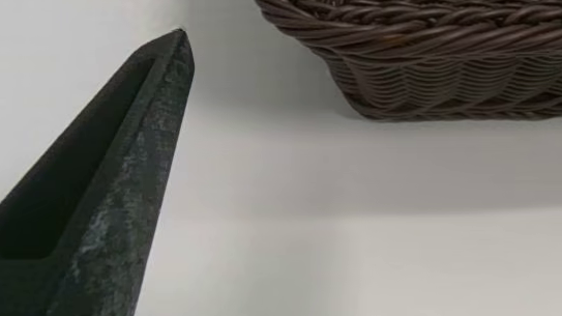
<question>Find the distance between the point at <72, 246> and the point at <274, 228>. (Unit: centimeters)</question>
<answer>21.9 centimeters.</answer>
<question>How far is the point at <485, 31> away from the point at <287, 227>? (Unit: centimeters)</question>
<answer>12.6 centimeters.</answer>
<question>Next: the point at <287, 227> or the point at <72, 246>, which is closer to the camera?</question>
<answer>The point at <72, 246>.</answer>
<question>How far is the point at <239, 311> from me, looking through this camera? (Unit: centimeters)</question>
<answer>27.7 centimeters.</answer>
<question>Tell me the distance between the camera and the point at <407, 90>. (Unit: centimeters)</question>
<answer>28.0 centimeters.</answer>
<question>Estimate depth: the point at <555, 54>. (Unit: centimeters)</question>
<answer>22.8 centimeters.</answer>
